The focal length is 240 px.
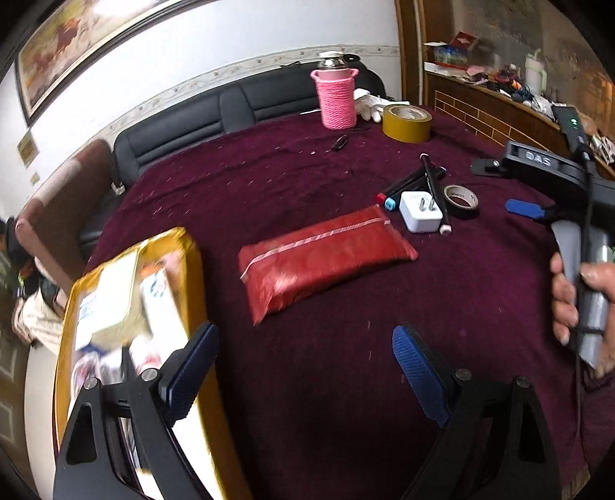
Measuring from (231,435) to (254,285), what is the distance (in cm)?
13.6

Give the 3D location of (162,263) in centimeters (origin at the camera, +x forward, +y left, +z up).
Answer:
(22.9, 16.1, -0.5)

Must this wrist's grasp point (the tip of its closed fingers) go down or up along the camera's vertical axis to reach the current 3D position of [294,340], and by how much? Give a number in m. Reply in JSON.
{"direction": "down", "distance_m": 0.034}

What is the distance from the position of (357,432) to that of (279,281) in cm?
14.0

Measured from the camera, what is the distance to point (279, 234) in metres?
0.27

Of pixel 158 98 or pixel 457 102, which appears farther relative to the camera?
pixel 158 98

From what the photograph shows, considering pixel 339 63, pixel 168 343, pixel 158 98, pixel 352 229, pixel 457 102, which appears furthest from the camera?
pixel 158 98

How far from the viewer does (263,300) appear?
0.668 feet

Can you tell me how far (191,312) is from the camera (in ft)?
0.58

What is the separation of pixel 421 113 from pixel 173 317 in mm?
556

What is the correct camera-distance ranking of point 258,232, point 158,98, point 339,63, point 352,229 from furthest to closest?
point 158,98
point 339,63
point 258,232
point 352,229

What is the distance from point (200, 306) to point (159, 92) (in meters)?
1.71

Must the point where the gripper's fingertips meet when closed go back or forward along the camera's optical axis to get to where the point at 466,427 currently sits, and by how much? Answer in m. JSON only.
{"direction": "back", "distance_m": 0.089}

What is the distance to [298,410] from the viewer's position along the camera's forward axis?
0.15 m

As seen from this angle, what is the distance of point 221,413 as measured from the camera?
0.14 metres

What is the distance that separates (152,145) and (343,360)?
1.57 m

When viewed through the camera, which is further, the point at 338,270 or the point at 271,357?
the point at 338,270

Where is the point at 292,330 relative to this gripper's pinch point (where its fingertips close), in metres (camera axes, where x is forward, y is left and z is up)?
(0.065, 0.011, -0.027)

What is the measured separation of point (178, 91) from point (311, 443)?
181.4 centimetres

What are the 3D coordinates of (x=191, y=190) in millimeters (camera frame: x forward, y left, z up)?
(393, 215, 128)

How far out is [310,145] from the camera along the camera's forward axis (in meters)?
0.42

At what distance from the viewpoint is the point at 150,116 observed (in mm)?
1155

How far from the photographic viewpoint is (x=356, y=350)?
17.5 centimetres

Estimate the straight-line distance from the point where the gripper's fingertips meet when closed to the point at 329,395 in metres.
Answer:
0.07

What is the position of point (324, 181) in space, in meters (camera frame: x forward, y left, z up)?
(0.335, -0.028, 0.113)

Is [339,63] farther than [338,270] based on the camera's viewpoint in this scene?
Yes

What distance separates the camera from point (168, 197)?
0.40 m
